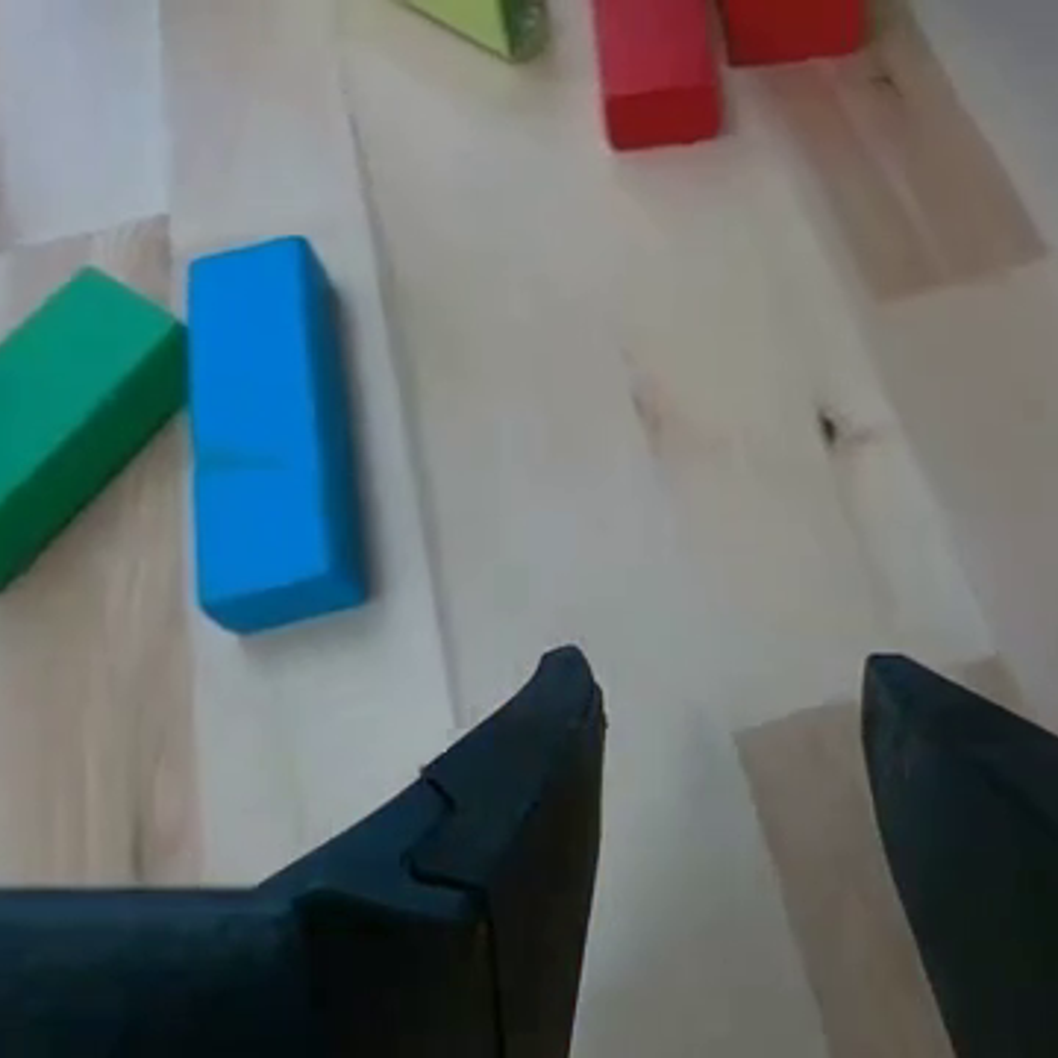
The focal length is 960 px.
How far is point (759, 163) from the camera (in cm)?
20.6
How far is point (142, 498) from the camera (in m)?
0.180
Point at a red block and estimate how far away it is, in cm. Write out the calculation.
Pixel: (656, 63)
Opposite edges: (600, 76), (716, 63)
Span in the image = √((716 - 600)² + (76 - 63)²) = 117 px
Real span ≈ 2.5 cm
Distance = focal length × real span / span in the image = 960 × 2.5 / 117 = 20.5 cm
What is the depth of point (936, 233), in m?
0.194
